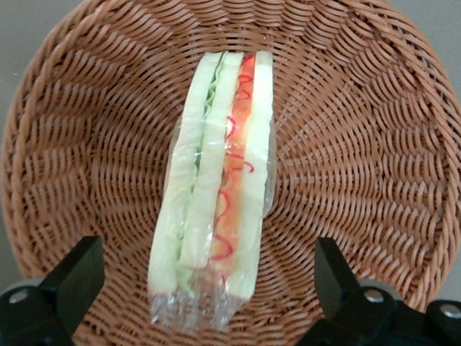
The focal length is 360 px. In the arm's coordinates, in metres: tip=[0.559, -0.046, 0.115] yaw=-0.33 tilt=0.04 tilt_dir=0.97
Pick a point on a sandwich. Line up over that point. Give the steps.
Sandwich: pixel (216, 198)
Going straight down, the gripper lands at: (211, 243)
Gap right in the image ≈ 0.001 m
Gap up in the image ≈ 0.017 m
Image right, in the arm's axes = (cos(yaw), sin(yaw)) = (cos(-0.33), sin(-0.33)) = (0.946, -0.324)
Image up, in the arm's axes = (-sin(yaw), cos(yaw)) = (0.324, 0.946)
Move = gap right · image right + gap up · image up = 0.001 · (0.946, -0.324) + 0.017 · (0.324, 0.946) = (0.006, 0.016) m
Target = tip + move = (0.559, -0.046) + (0.006, 0.016) = (0.565, -0.030) m
Length of the move = √(0.006² + 0.016²) = 0.017 m
Lined up already (within 0.02 m)? 0.017 < 0.02, so yes
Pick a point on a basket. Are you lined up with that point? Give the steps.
Basket: pixel (375, 132)
Going straight down, the gripper lands at: (211, 243)
Gap right in the image ≈ 0.114 m
Gap up in the image ≈ 0.035 m
Image right, in the arm's axes = (cos(yaw), sin(yaw)) = (cos(-0.33), sin(-0.33)) = (0.946, -0.324)
Image up, in the arm's axes = (-sin(yaw), cos(yaw)) = (0.324, 0.946)
Move = gap right · image right + gap up · image up = 0.114 · (0.946, -0.324) + 0.035 · (0.324, 0.946) = (0.119, -0.004) m
Target = tip + move = (0.559, -0.046) + (0.119, -0.004) = (0.678, -0.050) m
Length of the move = √(0.119² + (-0.004)²) = 0.119 m
Lined up (within 0.02 m)? 0.119 ≥ 0.02, so no
